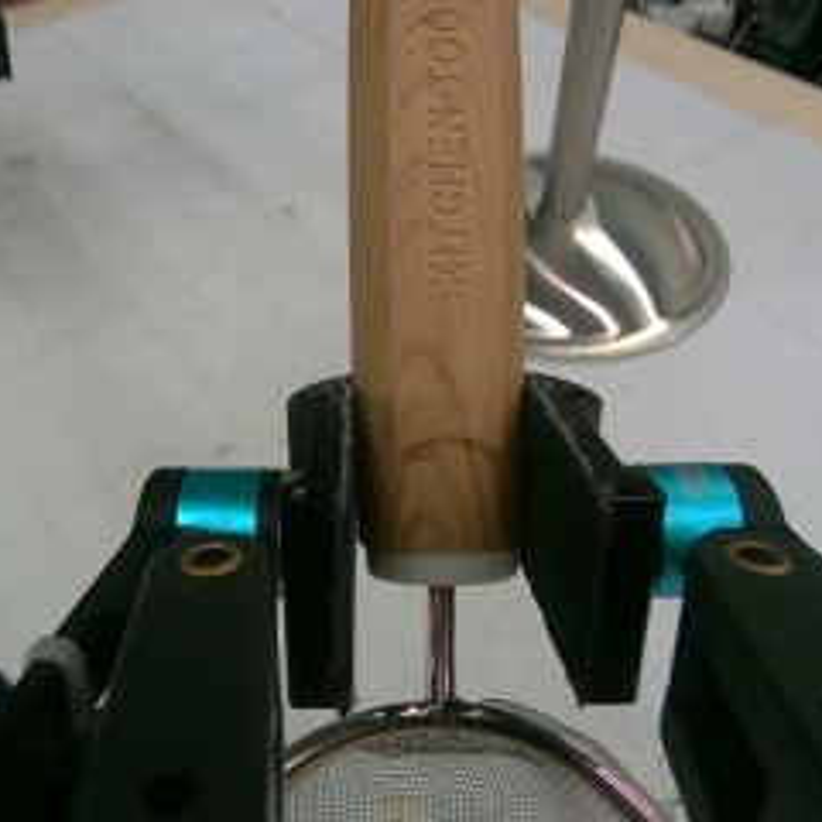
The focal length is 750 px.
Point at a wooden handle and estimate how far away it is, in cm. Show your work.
Location: (436, 282)
Opposite edges: (354, 292), (522, 292)
Apparent size = 522 − 354 = 168 px
Physical size ≈ 2.2 cm
Distance from the camera = focal length × physical size ÷ apparent size = 750 × 2.2 ÷ 168 = 9.8 cm
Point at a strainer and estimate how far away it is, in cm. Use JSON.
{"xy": [443, 758], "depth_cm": 9.0}
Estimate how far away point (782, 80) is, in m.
0.447
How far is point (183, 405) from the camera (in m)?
0.282
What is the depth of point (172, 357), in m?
0.298
